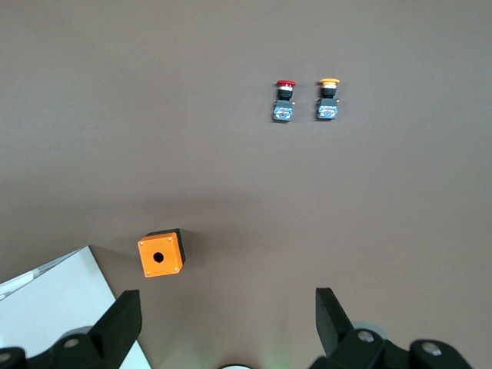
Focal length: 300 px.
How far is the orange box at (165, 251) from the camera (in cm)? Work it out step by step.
Real size ≈ 8.6 cm
Edges: (141, 256), (183, 249)
Size in the image = √((183 - 141)² + (256 - 249)²) = 43 px
Distance = focal length × real size / size in the image = 300 × 8.6 / 43 = 60.0 cm
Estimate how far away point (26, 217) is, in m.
0.659
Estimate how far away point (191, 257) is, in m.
0.664
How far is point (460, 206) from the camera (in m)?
0.632
